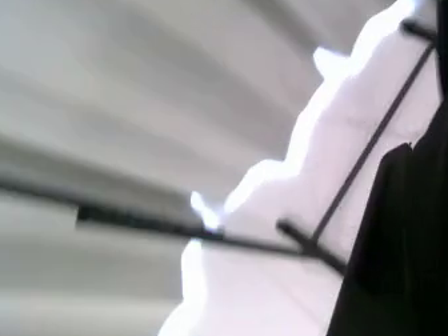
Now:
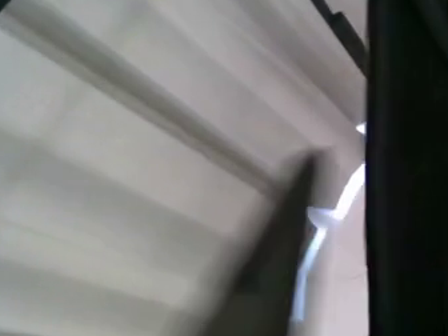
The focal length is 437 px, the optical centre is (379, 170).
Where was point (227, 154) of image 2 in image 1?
out of view
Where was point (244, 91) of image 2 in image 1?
out of view
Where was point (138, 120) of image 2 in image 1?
out of view
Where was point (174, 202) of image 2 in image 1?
[150, 6]
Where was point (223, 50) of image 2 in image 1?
out of view
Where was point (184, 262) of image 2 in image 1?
[160, 75]
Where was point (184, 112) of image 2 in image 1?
out of view
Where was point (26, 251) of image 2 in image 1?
out of view
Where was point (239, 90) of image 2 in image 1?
out of view
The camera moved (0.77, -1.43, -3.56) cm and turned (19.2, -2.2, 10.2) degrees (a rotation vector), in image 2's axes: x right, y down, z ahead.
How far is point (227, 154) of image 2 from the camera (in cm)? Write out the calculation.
Same point in image 1: out of view, so can't triangulate
Depth: about 111.7 cm
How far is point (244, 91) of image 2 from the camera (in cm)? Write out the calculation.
Same point in image 1: out of view, so can't triangulate
Depth: about 112.1 cm
